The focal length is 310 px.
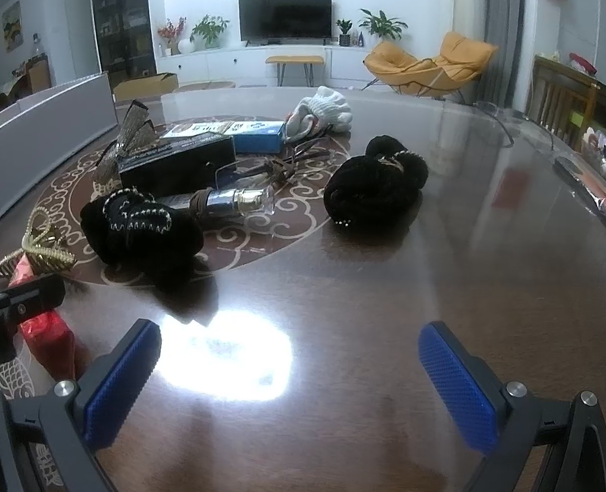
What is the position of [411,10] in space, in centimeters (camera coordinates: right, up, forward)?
(103.7, 213.8, 205.6)

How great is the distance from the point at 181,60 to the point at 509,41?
3.02 m

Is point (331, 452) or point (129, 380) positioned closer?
point (129, 380)

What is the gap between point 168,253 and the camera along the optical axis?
0.529 ft

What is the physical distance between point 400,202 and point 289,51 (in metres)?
2.78

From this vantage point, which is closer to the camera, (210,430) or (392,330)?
(210,430)

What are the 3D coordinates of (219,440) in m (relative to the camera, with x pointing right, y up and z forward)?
(-0.035, -0.086, 0.111)

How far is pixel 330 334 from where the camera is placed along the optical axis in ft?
0.51

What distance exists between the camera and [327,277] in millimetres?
185

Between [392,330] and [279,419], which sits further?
[392,330]

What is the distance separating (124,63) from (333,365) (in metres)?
3.74

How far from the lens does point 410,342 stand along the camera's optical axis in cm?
15.0

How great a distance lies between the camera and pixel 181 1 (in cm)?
219.6

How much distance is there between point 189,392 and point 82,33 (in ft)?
16.97

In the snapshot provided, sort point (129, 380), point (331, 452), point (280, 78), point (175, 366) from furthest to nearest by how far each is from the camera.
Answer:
point (280, 78), point (175, 366), point (331, 452), point (129, 380)

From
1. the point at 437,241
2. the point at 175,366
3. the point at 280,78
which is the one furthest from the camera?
the point at 280,78

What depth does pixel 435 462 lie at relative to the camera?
10.1 cm

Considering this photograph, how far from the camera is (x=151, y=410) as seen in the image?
0.12 m

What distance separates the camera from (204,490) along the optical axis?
0.09m

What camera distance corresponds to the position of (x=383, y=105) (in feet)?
1.55

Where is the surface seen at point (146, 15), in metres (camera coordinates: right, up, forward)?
(-1.608, 2.397, 2.186)

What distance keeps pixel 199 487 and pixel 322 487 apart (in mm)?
51

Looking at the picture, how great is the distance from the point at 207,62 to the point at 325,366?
3149 mm
